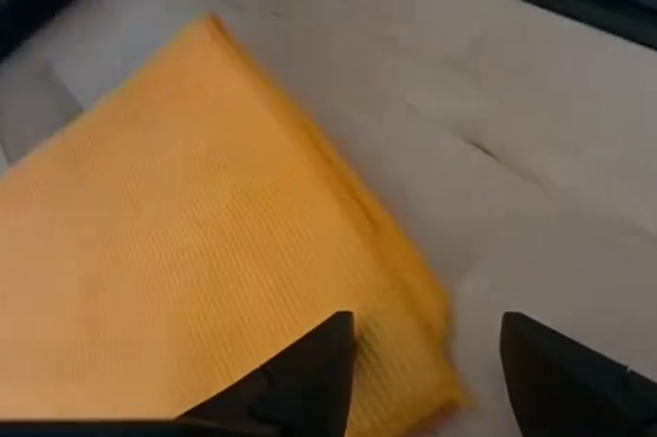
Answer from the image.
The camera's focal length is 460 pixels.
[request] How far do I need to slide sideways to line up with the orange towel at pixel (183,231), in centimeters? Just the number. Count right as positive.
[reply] -8.6
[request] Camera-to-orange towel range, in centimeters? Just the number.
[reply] 16.2
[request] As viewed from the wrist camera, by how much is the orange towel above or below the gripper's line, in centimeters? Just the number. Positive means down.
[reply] -0.9
